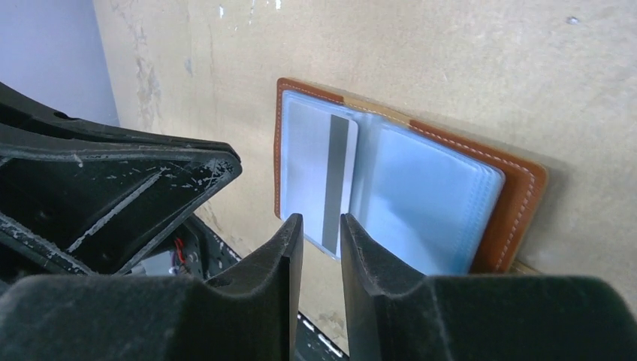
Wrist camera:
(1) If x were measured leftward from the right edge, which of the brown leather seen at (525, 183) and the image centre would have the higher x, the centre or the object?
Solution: The centre
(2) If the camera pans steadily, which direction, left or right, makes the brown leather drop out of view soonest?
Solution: Left
